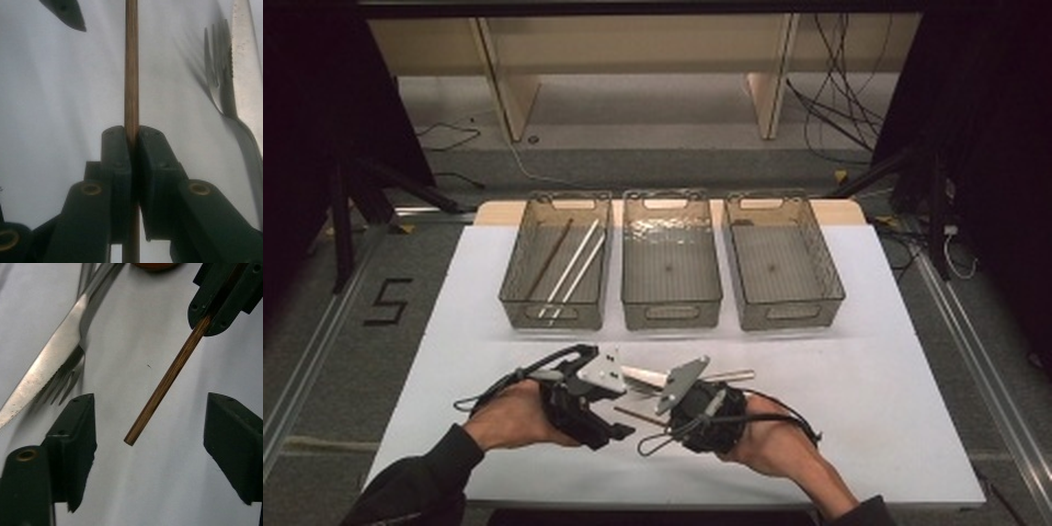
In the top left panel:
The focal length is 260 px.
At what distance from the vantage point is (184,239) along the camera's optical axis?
6.7 centimetres

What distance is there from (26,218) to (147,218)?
10.2 cm

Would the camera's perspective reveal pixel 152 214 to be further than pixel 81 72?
No

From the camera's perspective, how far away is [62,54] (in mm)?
172

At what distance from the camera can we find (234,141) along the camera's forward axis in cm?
17.9

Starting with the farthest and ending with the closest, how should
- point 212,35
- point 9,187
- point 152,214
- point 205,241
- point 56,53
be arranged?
point 212,35 → point 56,53 → point 9,187 → point 152,214 → point 205,241

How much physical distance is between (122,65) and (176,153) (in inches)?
2.73

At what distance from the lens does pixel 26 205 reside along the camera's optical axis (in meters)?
0.151

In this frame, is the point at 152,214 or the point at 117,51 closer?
the point at 152,214

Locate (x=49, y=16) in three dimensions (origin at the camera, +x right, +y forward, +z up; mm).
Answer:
(-57, 176, 81)

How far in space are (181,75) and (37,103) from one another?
0.098 meters

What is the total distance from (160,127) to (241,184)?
63 mm

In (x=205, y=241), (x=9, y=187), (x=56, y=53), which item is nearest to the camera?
(x=205, y=241)

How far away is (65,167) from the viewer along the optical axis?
0.519 ft

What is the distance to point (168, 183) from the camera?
0.074m

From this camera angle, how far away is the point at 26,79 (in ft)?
0.542

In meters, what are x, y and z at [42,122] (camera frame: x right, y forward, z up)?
(-0.057, 0.161, 0.006)

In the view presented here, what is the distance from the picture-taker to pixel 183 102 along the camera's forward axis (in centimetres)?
17.9

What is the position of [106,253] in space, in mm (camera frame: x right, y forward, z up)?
(-5, 49, -23)

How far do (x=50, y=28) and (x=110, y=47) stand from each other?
44 mm

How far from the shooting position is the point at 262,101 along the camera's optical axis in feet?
0.562

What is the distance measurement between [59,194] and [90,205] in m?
0.101

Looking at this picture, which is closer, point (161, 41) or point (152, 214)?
point (152, 214)
